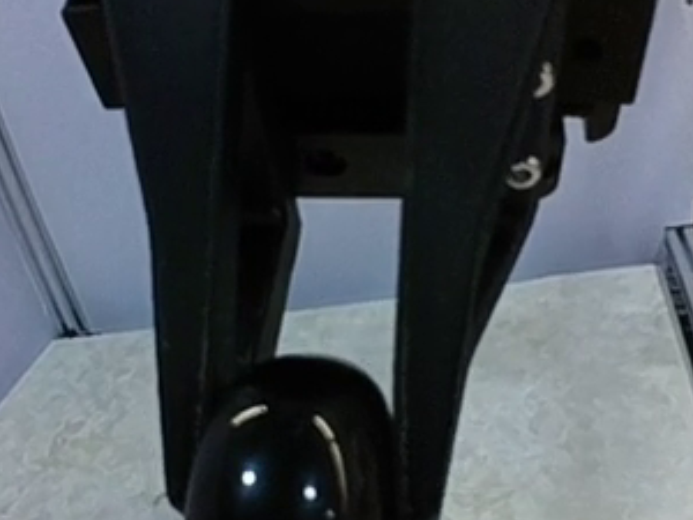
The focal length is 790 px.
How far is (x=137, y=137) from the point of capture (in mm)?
96

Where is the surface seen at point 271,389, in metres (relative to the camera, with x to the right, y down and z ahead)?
(-0.008, 0.014, 0.083)

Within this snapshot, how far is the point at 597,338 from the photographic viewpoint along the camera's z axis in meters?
0.657

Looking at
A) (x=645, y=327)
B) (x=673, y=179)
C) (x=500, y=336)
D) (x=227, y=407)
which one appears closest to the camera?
(x=227, y=407)

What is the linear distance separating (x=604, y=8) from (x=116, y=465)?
0.632 metres

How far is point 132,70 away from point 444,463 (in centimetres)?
6.3

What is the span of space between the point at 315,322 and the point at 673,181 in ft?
1.310

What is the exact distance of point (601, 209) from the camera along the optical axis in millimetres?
790

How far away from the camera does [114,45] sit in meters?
0.100

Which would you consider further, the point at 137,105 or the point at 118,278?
the point at 118,278

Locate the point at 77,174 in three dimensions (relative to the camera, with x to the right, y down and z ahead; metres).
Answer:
(-0.321, -0.103, 0.899)

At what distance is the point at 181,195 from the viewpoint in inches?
3.71

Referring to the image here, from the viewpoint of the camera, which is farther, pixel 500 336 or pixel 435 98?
pixel 500 336

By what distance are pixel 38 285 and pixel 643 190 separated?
0.730 metres

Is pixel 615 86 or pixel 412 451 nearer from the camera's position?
pixel 412 451

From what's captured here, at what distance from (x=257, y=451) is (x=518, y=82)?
0.053 m

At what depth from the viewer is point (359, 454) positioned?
7.9 centimetres

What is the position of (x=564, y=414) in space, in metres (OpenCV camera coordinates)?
(0.167, 0.118, 0.578)

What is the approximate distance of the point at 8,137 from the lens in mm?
893

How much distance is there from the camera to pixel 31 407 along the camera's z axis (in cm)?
78.4

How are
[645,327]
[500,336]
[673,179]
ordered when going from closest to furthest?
[645,327], [500,336], [673,179]

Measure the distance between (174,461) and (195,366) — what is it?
0.46 inches

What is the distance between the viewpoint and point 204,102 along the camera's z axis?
0.096m
